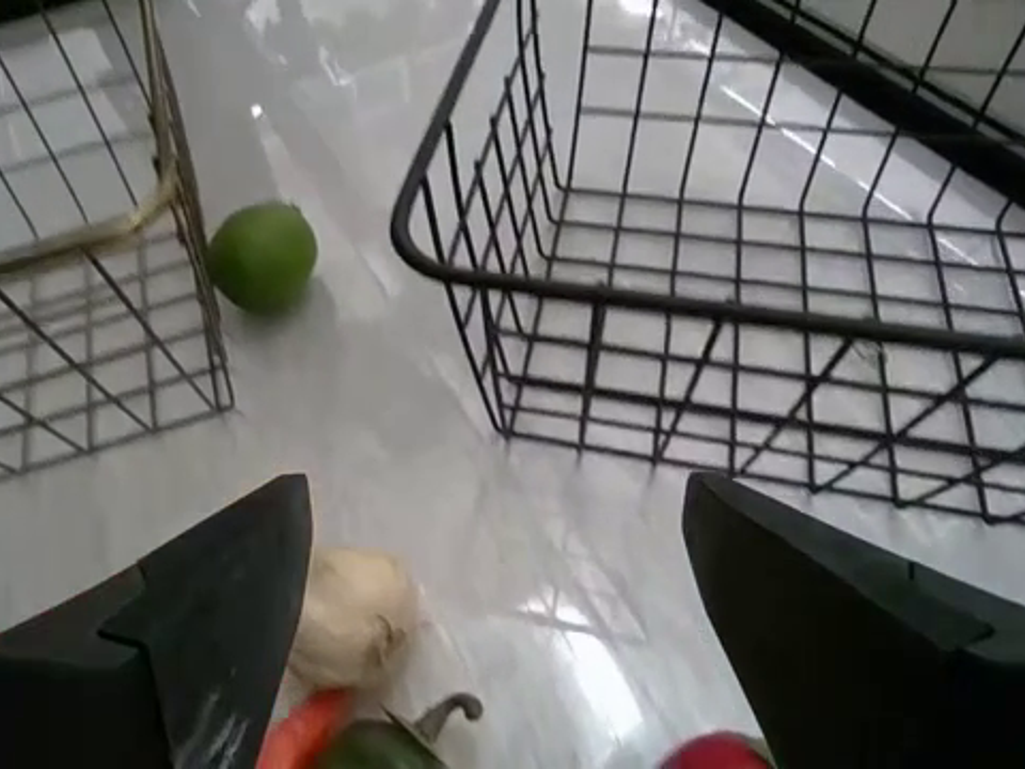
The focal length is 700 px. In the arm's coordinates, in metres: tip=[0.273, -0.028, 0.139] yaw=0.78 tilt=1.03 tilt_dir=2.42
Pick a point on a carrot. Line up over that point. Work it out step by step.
Carrot: at (300, 735)
Where the gripper would land: (516, 726)
Gap right in the image: about -0.065 m
Gap up in the image: about -0.006 m
Image right, in the arm's axes = (cos(yaw), sin(yaw)) = (cos(0.78), sin(0.78)) = (0.711, 0.703)
Image up, in the arm's axes = (-sin(yaw), cos(yaw)) = (-0.703, 0.711)
Move = gap right * image right + gap up * image up = -0.065 * (0.711, 0.703) + (-0.006) * (-0.703, 0.711) = (-0.042, -0.050) m
Goal = tip + move = (0.273, -0.028) + (-0.042, -0.050) = (0.231, -0.078) m
Distance to move = sqrt((-0.042)^2 + (-0.050)^2) = 0.065 m
Lined up already (within 0.02 m)? 0.065 >= 0.02, so no
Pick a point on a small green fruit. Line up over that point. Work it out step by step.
Small green fruit: at (261, 257)
Where the gripper would land: (516, 726)
Gap right in the image: about -0.099 m
Gap up in the image: about 0.185 m
Image right, in the arm's axes = (cos(yaw), sin(yaw)) = (cos(0.78), sin(0.78)) = (0.711, 0.703)
Image up, in the arm's axes = (-sin(yaw), cos(yaw)) = (-0.703, 0.711)
Move = gap right * image right + gap up * image up = -0.099 * (0.711, 0.703) + 0.185 * (-0.703, 0.711) = (-0.200, 0.062) m
Goal = tip + move = (0.273, -0.028) + (-0.200, 0.062) = (0.073, 0.034) m
Distance to move = sqrt((-0.200)^2 + 0.062^2) = 0.209 m
Lined up already (within 0.02 m)? 0.209 >= 0.02, so no
